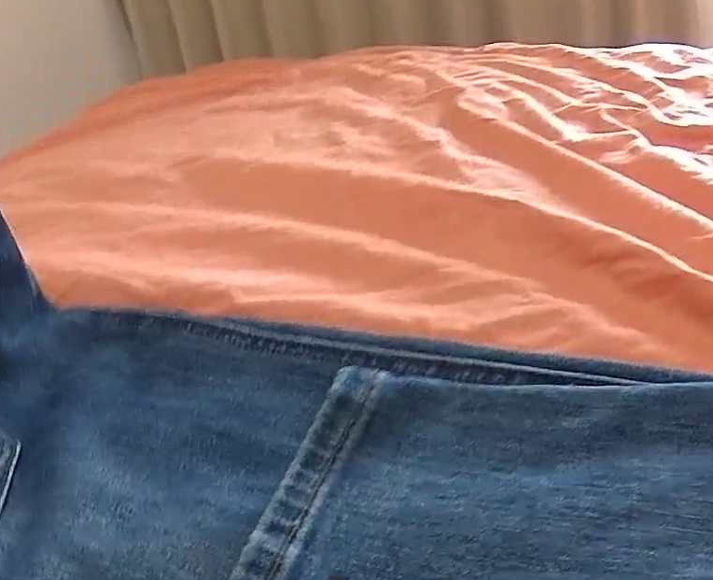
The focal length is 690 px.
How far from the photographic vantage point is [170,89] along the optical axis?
102.1 cm

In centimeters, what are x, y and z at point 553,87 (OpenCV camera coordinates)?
(20.4, -22.2, 71.1)

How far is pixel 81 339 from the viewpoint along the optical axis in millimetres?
368

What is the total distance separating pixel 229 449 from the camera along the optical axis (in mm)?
279

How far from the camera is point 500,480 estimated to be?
236 millimetres

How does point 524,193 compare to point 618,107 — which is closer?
point 524,193

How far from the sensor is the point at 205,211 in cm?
51.3

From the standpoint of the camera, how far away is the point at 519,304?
33.4 centimetres

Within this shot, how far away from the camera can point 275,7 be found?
5.443ft

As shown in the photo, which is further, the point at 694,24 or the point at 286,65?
the point at 694,24

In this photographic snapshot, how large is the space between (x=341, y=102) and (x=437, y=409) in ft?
1.734

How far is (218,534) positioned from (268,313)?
157 mm

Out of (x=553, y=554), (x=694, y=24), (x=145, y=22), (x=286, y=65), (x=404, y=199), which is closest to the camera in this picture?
(x=553, y=554)

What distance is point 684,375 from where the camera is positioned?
261mm

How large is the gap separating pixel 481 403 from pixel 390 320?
0.267ft

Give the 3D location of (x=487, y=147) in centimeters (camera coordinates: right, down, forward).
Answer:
(10.3, -11.7, 55.4)

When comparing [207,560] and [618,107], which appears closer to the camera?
[207,560]

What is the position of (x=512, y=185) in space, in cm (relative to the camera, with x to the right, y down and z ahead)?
(10.5, -7.3, 47.0)

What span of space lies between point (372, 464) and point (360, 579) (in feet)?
0.178

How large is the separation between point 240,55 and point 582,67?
3.852 ft

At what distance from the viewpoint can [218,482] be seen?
263mm

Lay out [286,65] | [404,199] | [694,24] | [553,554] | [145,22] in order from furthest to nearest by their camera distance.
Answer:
[145,22], [694,24], [286,65], [404,199], [553,554]

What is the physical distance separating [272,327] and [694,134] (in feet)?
1.319
